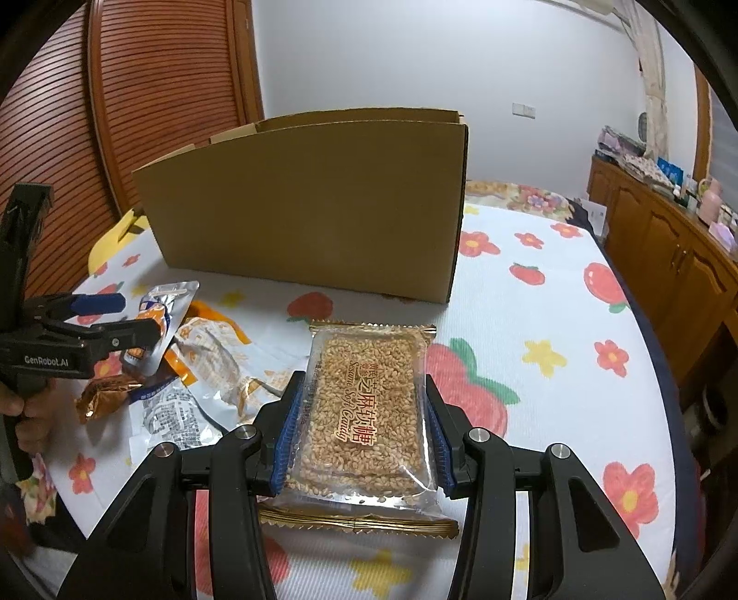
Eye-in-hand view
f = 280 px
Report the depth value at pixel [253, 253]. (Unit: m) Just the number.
0.220
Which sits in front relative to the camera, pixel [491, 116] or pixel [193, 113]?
pixel [193, 113]
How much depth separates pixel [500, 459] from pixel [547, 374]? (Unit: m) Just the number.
0.084
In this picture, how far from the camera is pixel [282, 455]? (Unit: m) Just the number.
0.071
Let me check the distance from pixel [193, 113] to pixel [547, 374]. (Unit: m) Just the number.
1.236
